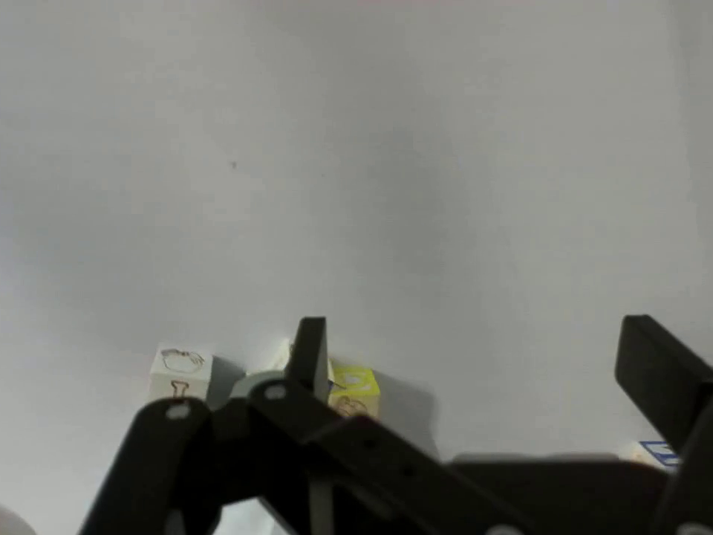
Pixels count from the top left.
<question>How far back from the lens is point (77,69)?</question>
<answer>0.260 m</answer>
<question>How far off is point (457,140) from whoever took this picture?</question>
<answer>0.299 m</answer>
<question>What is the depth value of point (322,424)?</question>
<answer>0.099 m</answer>
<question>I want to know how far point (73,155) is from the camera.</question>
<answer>0.272 m</answer>
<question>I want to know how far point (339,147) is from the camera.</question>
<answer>0.290 m</answer>
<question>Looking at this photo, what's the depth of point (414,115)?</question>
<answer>0.291 m</answer>
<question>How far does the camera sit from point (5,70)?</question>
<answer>0.256 m</answer>
